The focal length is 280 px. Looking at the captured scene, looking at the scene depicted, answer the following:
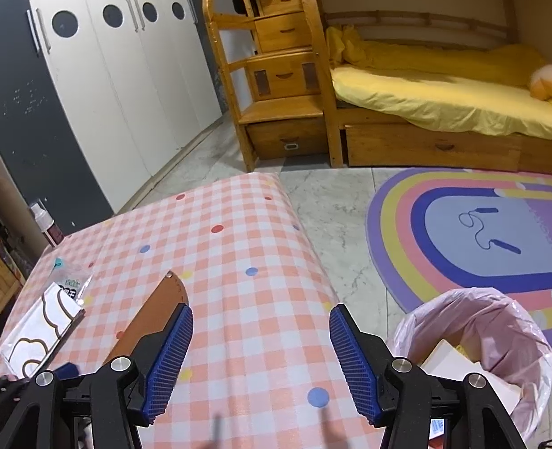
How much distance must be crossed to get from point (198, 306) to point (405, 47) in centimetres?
237.0

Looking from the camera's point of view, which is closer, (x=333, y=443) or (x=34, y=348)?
(x=333, y=443)

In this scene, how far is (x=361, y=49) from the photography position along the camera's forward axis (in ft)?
5.306

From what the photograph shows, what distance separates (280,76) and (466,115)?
0.964 metres

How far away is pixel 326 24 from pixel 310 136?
1320 mm

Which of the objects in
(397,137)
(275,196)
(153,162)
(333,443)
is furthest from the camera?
(153,162)

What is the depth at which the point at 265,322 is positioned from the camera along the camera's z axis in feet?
0.676

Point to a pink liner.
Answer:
(505, 339)

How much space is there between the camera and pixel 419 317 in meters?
0.328

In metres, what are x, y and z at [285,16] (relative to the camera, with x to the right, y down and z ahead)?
(0.083, -1.344, 1.422)

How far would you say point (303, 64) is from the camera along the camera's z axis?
1.298 meters

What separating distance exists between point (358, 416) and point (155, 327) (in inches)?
6.93

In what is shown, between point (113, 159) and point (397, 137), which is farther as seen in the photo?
point (113, 159)

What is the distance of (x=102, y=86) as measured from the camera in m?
1.093

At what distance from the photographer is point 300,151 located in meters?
1.396

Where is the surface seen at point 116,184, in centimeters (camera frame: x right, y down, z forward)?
(-82.2, -21.9, 125.6)

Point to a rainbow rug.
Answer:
(503,241)

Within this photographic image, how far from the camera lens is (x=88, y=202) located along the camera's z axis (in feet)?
3.521

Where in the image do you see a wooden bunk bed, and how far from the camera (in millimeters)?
(436, 106), 936 millimeters

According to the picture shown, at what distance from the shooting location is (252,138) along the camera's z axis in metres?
1.393
